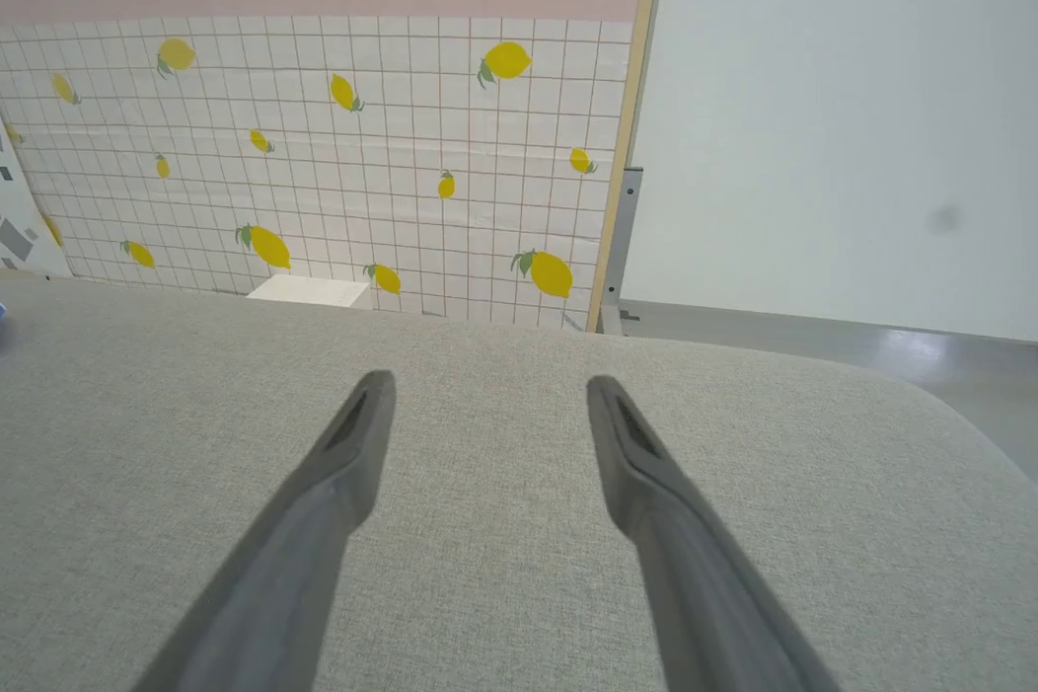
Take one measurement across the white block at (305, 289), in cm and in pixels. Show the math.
True size ≈ 23.3 cm
Opposite edges: (261, 285), (370, 295)
Apparent size = √((370 − 261)² + (295 − 285)²) = 109 px
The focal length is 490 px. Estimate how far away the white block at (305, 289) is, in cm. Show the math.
Depth = focal length × true size / apparent size = 490 × 23.3 / 109 = 104.7 cm
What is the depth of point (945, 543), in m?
0.264
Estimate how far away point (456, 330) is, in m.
0.445
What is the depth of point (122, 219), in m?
1.045
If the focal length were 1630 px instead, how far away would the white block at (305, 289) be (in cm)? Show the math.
Depth = focal length × true size / apparent size = 1630 × 23.3 / 109 = 348.4 cm
